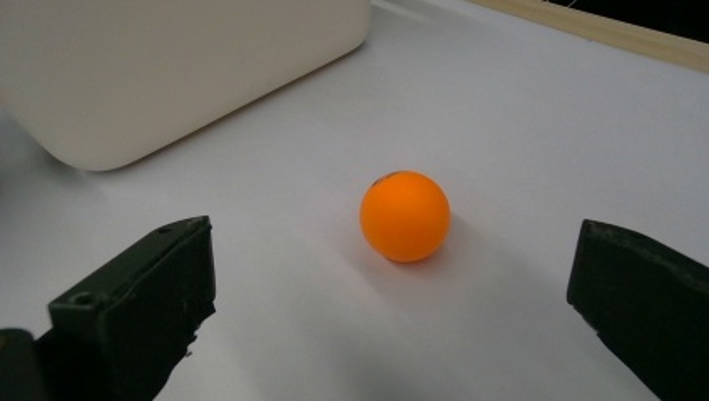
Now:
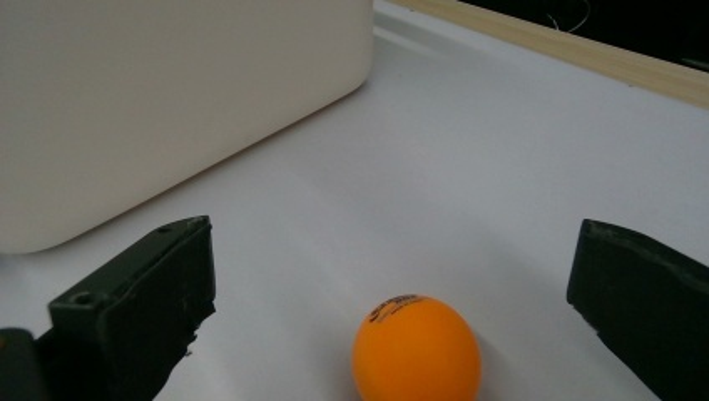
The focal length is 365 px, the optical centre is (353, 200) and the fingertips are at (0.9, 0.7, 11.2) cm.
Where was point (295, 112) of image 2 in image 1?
[307, 65]
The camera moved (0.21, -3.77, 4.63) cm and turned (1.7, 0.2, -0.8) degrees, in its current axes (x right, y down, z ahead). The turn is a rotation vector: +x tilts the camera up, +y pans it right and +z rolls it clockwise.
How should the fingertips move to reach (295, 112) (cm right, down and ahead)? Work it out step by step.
Same point in image 1: (307, 65)
Lens distortion: small
With the camera's turn undone = (307, 65) rotated by (-1.7, -0.2, 0.8) degrees = (308, 76)
Shift in y = 76 - 112 = -36 px
Pixels from centre = 76 - 200 = -124 px
Depth = (focal length × move down - pixels from centre × move ahead) / shift = (365 × (-3.77) - (-124) × 4.63) / (-36) = (-1376.05 - (-574.12)) / (-36) = -801.93 / (-36) = 22.3 cm
Right of the camera = (x - centre x) × depth / focal length = (295 - 353) × 22.3 / 365 = -3.5 cm
Down from the camera = (y - centre y) × depth / focal length = (112 - 200) × 22.3 / 365 = -5.4 cm
From the fingertips = (right, down, depth) - fingertips = (-3.5, -5.4, 22.3) - (0.9, 0.7, 11.2) = (-4.4, -6.1, 11.1) cm
Would closing now pinch that exact spot? no
